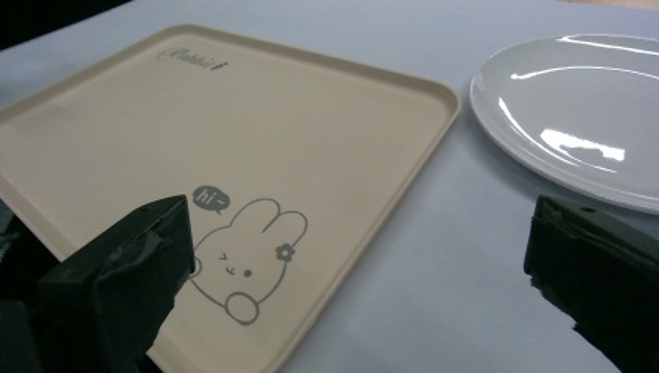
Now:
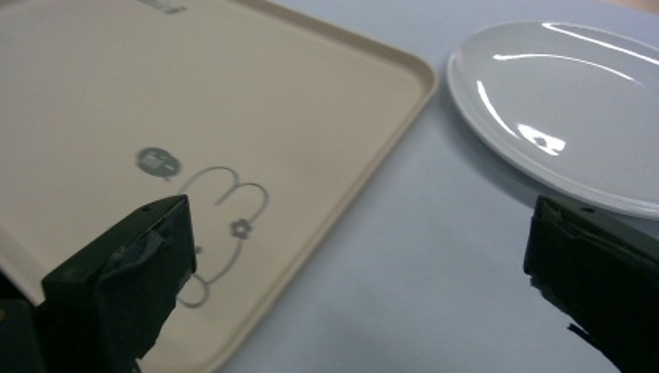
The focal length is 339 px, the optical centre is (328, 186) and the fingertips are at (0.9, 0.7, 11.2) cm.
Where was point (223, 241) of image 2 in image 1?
[270, 265]
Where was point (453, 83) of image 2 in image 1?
[475, 104]
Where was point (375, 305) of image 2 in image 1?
[413, 318]
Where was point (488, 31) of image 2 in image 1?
[506, 52]
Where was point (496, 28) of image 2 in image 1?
[513, 48]
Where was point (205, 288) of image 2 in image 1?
[256, 307]
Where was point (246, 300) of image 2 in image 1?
[292, 317]
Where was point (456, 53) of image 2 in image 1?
[476, 76]
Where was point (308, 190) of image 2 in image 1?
[344, 214]
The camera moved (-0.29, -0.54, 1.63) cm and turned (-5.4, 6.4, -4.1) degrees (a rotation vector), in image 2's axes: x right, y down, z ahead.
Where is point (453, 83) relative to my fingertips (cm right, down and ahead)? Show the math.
Same point in image 1: (475, 104)
Lens distortion: small
With the camera's turn undone = (475, 104) rotated by (5.4, -6.4, 4.1) degrees = (441, 83)
Parallax in x = 441 - 453 = -12 px
Pixels from centre = 441 - 328 = 113 px
Depth = (focal length * move right - pixels from centre * move ahead) / parallax = (339 * (-0.29) - 113 * 1.63) / (-12) = (-98.31 - 184.19) / (-12) = -282.5 / (-12) = 23.5 cm
Right of the camera = (x - centre x) * depth / focal length = (453 - 328) * 23.5 / 339 = 8.7 cm
Down from the camera = (y - centre y) * depth / focal length = (83 - 186) * 23.5 / 339 = -7.1 cm
From the fingertips = (right, down, depth) - fingertips = (8.7, -7.1, 23.5) - (0.9, 0.7, 11.2) = (7.8, -7.8, 12.3) cm
If I closed now, would that point be between the fingertips? no
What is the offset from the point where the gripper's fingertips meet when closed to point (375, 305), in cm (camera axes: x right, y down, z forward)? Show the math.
Same point in image 1: (413, 318)
Lens distortion: small
With the camera's turn undone = (413, 318) rotated by (5.4, -6.4, 4.1) degrees = (364, 284)
Parallax in y = 284 - 305 = -21 px
Pixels from centre = 284 - 186 = 98 px
Depth = (focal length * move down - pixels from centre * move ahead) / parallax = (339 * (-0.54) - 98 * 1.63) / (-21) = (-183.06 - 159.74) / (-21) = -342.8 / (-21) = 16.3 cm
Right of the camera = (x - centre x) * depth / focal length = (375 - 328) * 16.3 / 339 = 2.3 cm
Down from the camera = (y - centre y) * depth / focal length = (305 - 186) * 16.3 / 339 = 5.7 cm
From the fingertips = (right, down, depth) - fingertips = (2.3, 5.7, 16.3) - (0.9, 0.7, 11.2) = (1.4, 5.0, 5.1) cm
If I closed now, would that point be between the fingertips? no
